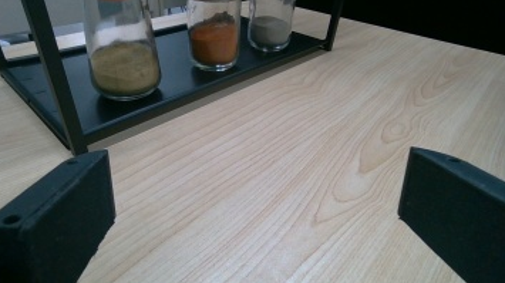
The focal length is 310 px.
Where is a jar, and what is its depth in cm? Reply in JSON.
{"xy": [117, 24], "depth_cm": 27.6}
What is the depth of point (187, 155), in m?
0.269
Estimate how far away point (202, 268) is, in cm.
18.2
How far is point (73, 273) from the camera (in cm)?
7.3
